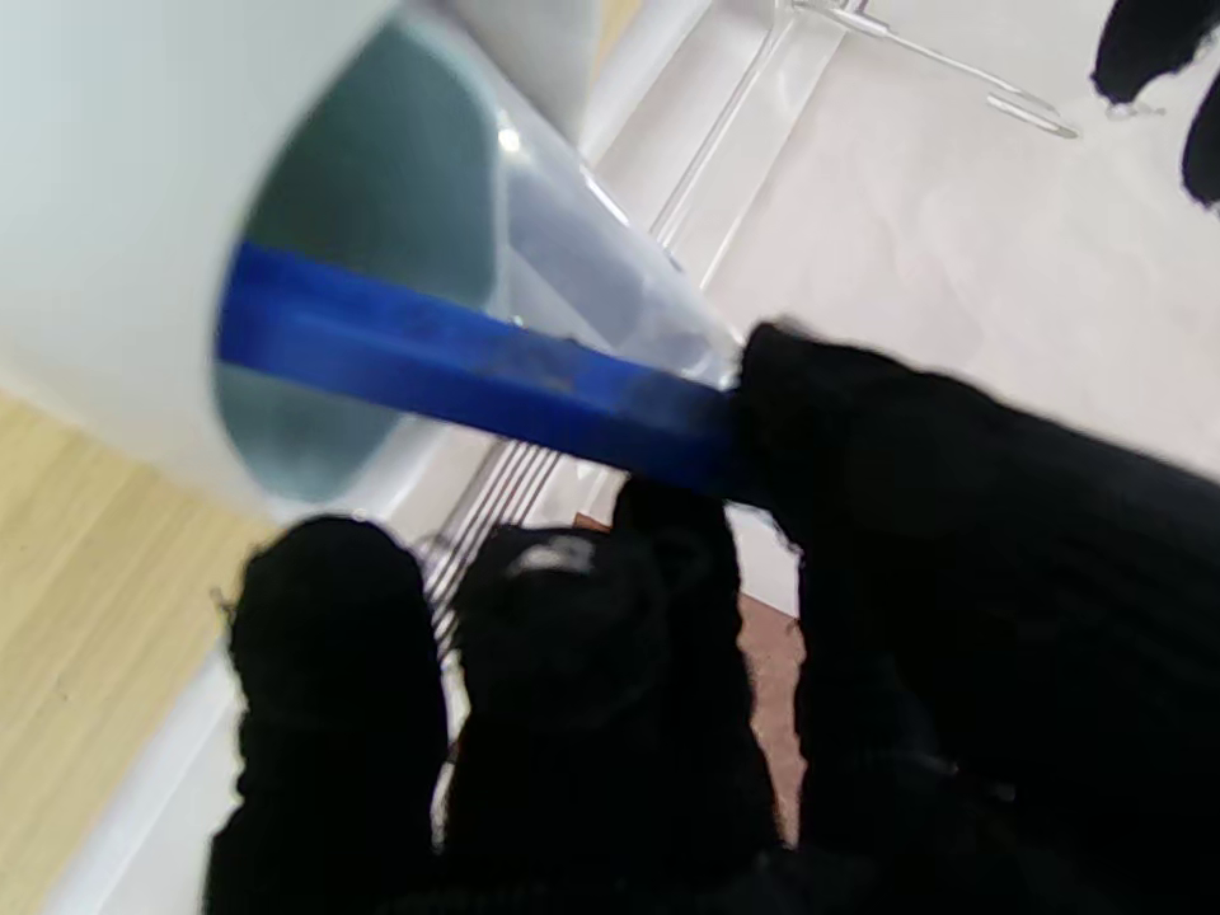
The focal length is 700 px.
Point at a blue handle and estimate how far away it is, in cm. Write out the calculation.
Pixel: (328, 328)
Edges: (483, 429), (514, 327)
Size in pixels = √((514 - 483)² + (429 - 327)²) = 107 px
Physical size ≈ 1.4 cm
Distance from the camera = focal length · physical size / size in pixels = 700 · 1.4 / 107 = 9.2 cm
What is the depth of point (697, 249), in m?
0.52
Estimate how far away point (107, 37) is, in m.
0.06
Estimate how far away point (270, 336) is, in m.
0.08
